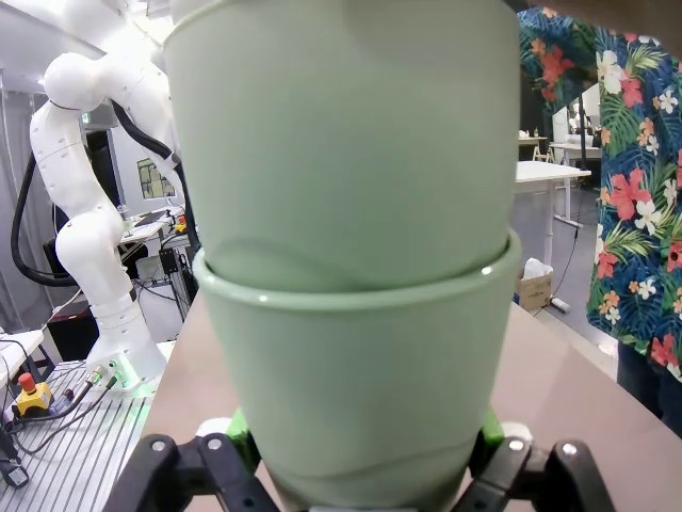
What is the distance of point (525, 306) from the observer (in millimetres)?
2213

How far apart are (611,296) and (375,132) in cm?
61.7

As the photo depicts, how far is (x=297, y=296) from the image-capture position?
0.213ft

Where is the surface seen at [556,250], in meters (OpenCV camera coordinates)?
(1.920, -0.175, 3.046)

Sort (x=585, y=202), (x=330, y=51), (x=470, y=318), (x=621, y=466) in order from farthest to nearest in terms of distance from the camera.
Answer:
1. (x=585, y=202)
2. (x=621, y=466)
3. (x=470, y=318)
4. (x=330, y=51)

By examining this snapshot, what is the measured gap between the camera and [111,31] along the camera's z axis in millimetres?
2849

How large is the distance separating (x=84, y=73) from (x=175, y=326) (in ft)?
7.52

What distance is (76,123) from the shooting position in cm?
61.1

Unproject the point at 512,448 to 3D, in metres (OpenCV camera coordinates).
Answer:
(0.046, 0.049, 0.089)

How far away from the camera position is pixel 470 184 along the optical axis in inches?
2.43

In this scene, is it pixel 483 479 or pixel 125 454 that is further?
pixel 125 454

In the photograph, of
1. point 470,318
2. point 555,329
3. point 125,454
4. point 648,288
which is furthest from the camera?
point 555,329

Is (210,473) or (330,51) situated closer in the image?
(330,51)

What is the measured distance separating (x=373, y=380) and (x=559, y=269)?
3153 mm

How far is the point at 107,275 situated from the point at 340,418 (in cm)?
78.8

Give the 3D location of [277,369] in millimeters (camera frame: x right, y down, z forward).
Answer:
(-12, 19, 71)

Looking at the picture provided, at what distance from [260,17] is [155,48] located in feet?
15.95

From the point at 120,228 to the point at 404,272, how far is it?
0.86 m

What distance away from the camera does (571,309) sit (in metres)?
2.15

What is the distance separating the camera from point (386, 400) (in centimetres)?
7.1

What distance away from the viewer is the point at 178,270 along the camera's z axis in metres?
2.54

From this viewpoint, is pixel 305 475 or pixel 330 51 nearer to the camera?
pixel 330 51

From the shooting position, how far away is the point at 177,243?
2366 millimetres
